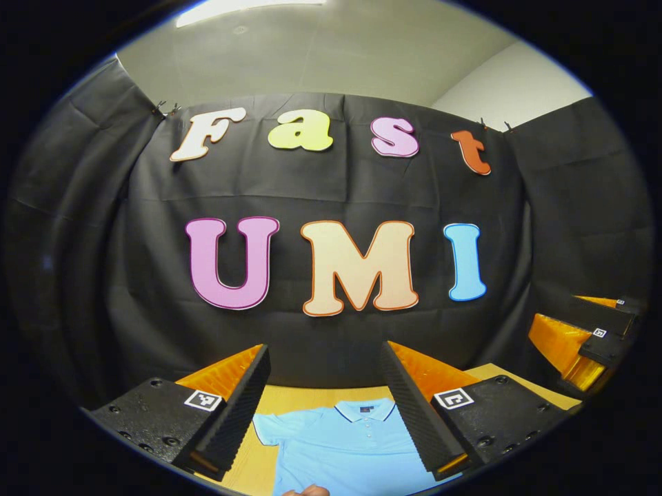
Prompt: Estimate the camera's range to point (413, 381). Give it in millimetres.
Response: Approximately 87 mm.

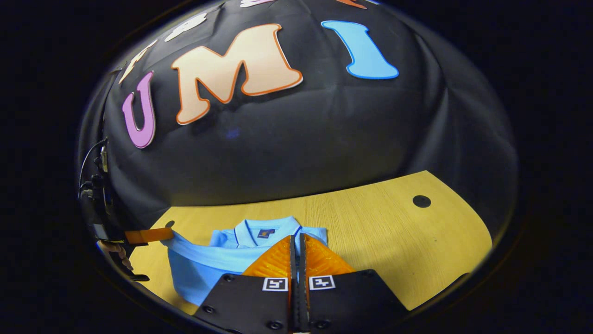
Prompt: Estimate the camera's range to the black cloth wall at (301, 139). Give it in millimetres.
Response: Approximately 350 mm.

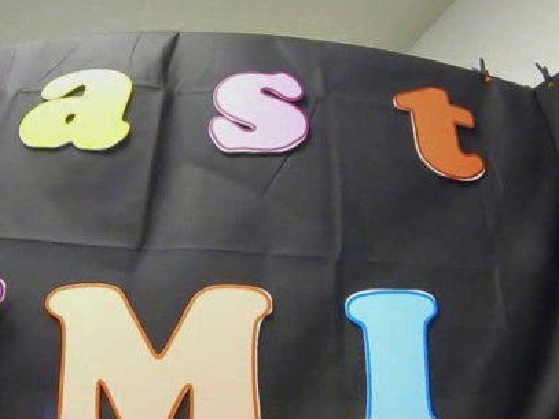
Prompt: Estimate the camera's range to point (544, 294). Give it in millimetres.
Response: Approximately 767 mm.

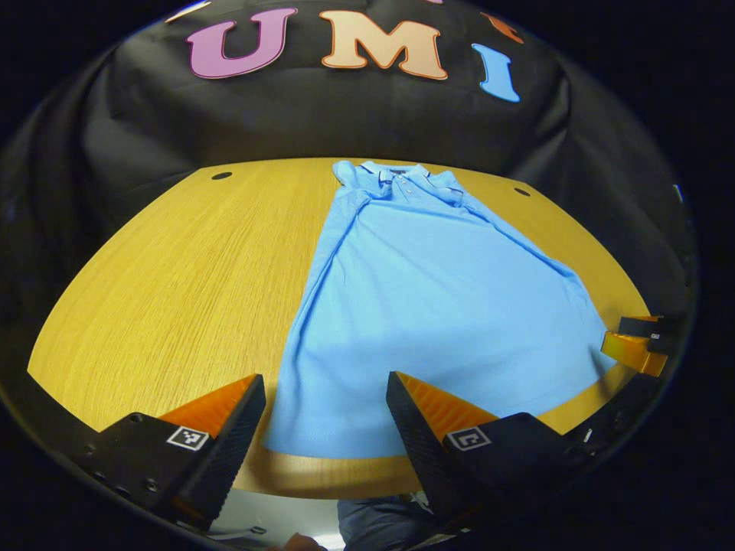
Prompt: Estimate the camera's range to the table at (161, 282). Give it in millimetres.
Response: Approximately 198 mm.

